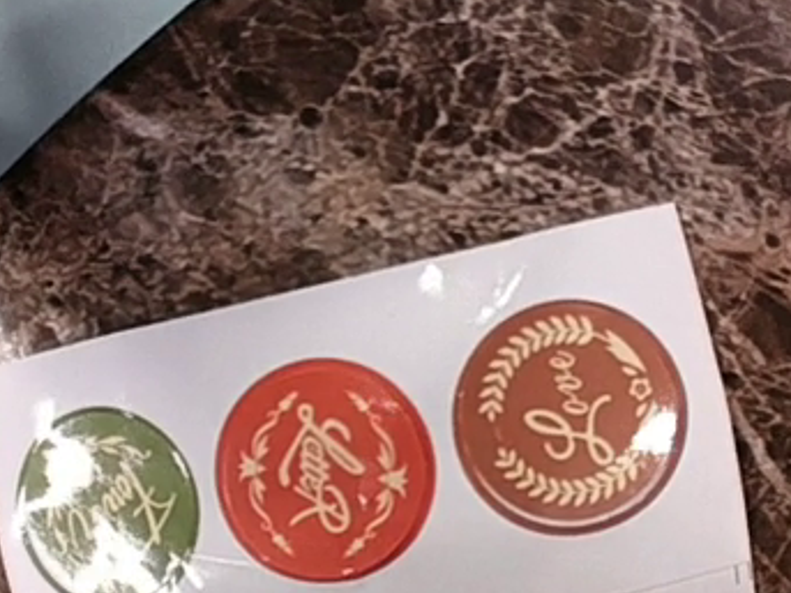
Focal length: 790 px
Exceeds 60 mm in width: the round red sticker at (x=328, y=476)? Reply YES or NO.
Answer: NO
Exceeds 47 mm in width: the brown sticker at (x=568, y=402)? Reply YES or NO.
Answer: NO
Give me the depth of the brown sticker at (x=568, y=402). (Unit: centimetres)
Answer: about 10.8 cm
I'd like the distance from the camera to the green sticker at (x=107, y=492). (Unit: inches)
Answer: about 4.6 in
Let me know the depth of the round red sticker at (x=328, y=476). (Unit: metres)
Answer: about 0.112 m
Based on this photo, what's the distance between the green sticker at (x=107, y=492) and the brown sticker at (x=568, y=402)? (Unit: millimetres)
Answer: about 71 mm
